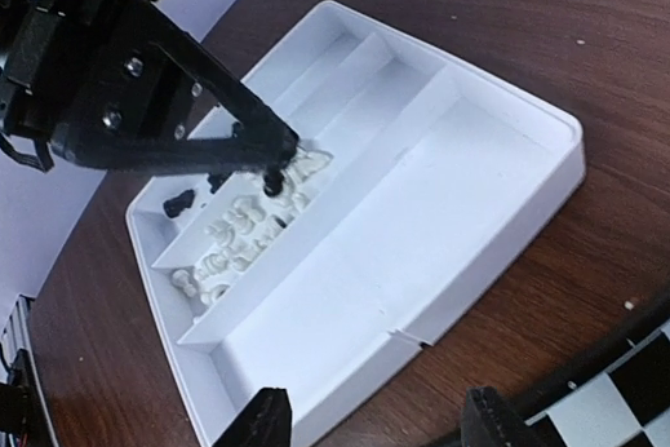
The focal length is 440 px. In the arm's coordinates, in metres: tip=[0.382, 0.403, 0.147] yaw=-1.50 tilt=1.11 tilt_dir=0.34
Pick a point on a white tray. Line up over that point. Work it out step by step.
White tray: pixel (453, 166)
Going straight down, the gripper lands at: (503, 423)
Error right in the image ≈ -0.008 m
Error up in the image ≈ 0.153 m
Image right, in the arm's axes = (cos(yaw), sin(yaw)) = (cos(-1.50), sin(-1.50)) = (0.071, -0.997)
Image up, in the arm's axes = (-sin(yaw), cos(yaw)) = (0.997, 0.071)
Move = error right * image right + error up * image up = -0.008 * (0.071, -0.997) + 0.153 * (0.997, 0.071) = (0.152, 0.019) m
Target = tip + move = (0.382, 0.403) + (0.152, 0.019) = (0.534, 0.422) m
Length of the move = sqrt(0.152^2 + 0.019^2) = 0.153 m
Lined up before the move (within 0.02 m)? 0.153 >= 0.02, so no
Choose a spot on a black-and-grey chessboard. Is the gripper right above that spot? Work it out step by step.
Black-and-grey chessboard: pixel (665, 408)
Going straight down, the gripper lands at: (503, 423)
Error right in the image ≈ 0.077 m
Error up in the image ≈ -0.009 m, after correcting for the viewing angle (in raw pixels, the point is above the landing spot)
Image right, in the arm's axes = (cos(yaw), sin(yaw)) = (cos(-1.50), sin(-1.50)) = (0.071, -0.997)
Image up, in the arm's axes = (-sin(yaw), cos(yaw)) = (0.997, 0.071)
Move = error right * image right + error up * image up = 0.077 * (0.071, -0.997) + (-0.009) * (0.997, 0.071) = (-0.004, -0.077) m
Target = tip + move = (0.382, 0.403) + (-0.004, -0.077) = (0.378, 0.326) m
Length of the move = sqrt((-0.004)^2 + (-0.077)^2) = 0.077 m
Lined up (within 0.02 m)? 0.077 >= 0.02, so no
